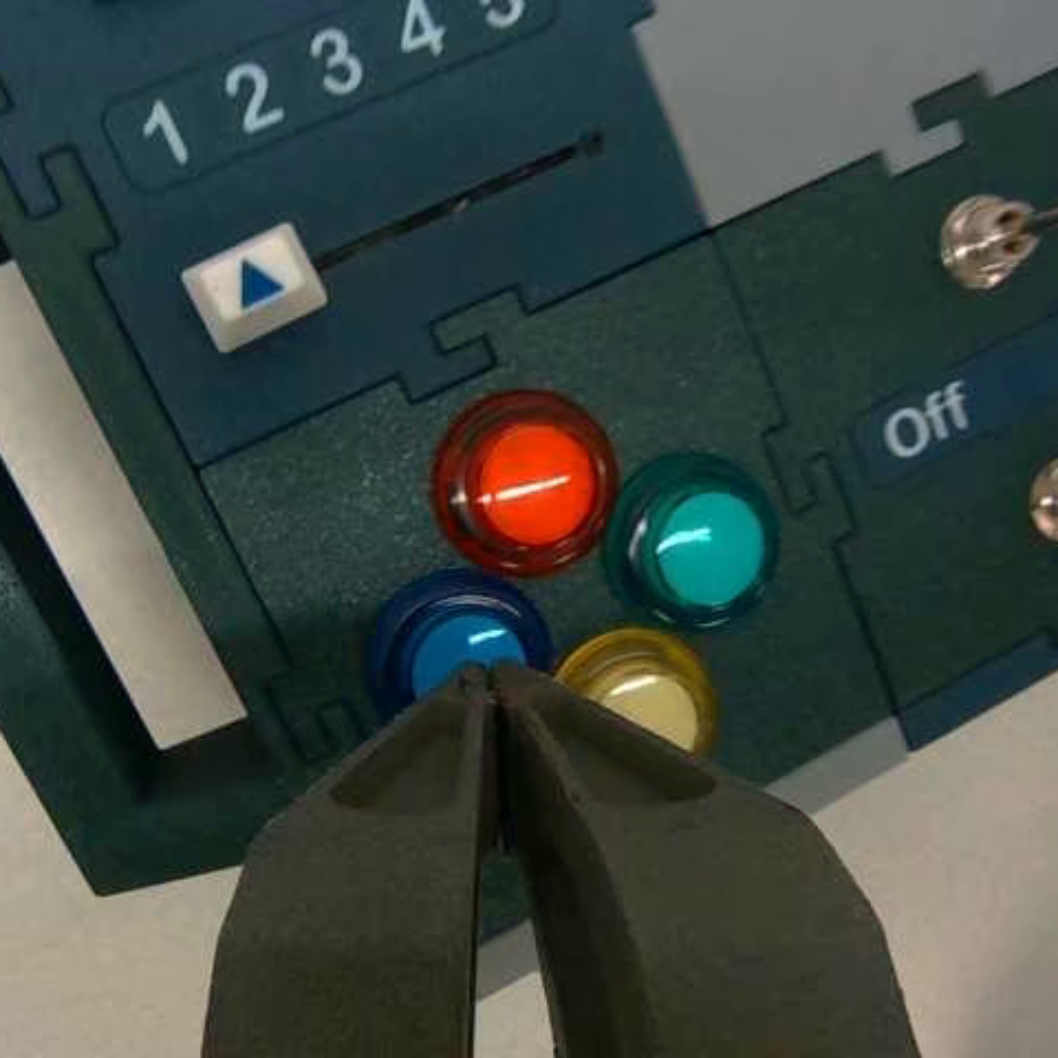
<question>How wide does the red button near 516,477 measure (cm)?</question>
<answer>~3.1cm</answer>
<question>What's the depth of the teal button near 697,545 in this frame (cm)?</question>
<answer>~16.6cm</answer>
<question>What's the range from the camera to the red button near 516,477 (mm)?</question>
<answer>~159mm</answer>
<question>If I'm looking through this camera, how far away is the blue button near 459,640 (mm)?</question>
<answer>~160mm</answer>
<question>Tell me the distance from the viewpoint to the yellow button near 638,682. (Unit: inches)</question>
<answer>~6.6in</answer>
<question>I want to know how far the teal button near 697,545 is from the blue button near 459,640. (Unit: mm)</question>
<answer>~45mm</answer>
